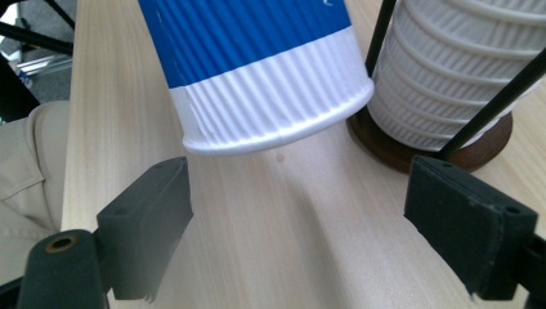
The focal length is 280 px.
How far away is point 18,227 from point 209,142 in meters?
0.271

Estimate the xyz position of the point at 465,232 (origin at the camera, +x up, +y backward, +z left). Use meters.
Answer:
(-0.017, -0.061, -0.042)

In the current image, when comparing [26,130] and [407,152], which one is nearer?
[407,152]

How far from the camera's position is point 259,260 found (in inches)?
6.40

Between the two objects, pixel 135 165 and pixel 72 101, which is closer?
pixel 135 165

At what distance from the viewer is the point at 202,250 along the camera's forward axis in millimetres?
167

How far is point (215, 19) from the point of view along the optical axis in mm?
71

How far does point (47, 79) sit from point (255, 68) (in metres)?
1.404

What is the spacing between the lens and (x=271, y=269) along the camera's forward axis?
160 mm

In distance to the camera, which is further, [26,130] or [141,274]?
[26,130]

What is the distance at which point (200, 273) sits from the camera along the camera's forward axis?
16.1 cm

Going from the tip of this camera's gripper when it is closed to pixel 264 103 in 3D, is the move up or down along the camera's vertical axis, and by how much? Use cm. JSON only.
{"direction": "up", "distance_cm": 2.0}

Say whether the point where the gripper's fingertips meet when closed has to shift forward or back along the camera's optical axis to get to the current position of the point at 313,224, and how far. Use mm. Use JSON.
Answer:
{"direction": "forward", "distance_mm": 57}

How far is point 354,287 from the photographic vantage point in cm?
15.3

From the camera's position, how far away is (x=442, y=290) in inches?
5.89

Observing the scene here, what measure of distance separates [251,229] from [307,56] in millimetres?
122

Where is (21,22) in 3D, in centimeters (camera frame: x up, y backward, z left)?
(57.0, -120.8, 108.9)

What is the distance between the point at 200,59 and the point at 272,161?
0.121 metres

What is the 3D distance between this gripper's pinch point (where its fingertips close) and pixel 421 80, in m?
0.079

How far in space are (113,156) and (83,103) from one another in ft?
0.207

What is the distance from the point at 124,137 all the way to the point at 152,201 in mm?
163

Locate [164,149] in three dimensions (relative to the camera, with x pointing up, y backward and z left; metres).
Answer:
(0.003, -0.200, 0.078)

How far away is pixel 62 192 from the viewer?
0.268m

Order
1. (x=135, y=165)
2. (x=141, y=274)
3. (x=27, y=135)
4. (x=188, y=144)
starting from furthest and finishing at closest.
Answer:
(x=27, y=135) > (x=135, y=165) > (x=188, y=144) > (x=141, y=274)

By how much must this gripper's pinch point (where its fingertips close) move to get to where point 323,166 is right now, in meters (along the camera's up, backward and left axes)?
(-0.002, -0.074, -0.025)

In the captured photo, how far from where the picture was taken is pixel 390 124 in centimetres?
17.2

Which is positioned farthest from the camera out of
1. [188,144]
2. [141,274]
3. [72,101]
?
[72,101]
